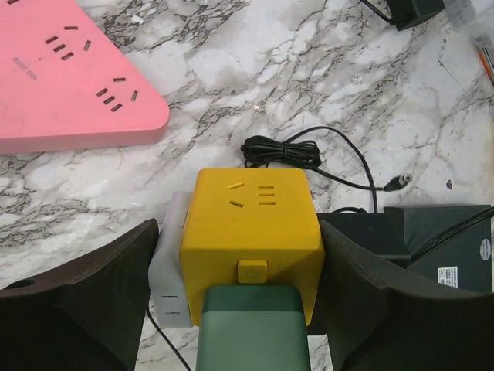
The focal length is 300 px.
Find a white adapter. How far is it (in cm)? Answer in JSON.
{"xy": [167, 286], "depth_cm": 13.1}
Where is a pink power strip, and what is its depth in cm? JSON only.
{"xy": [72, 94], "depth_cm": 18.4}
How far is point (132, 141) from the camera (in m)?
0.21
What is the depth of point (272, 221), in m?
0.13
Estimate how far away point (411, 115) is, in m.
0.29
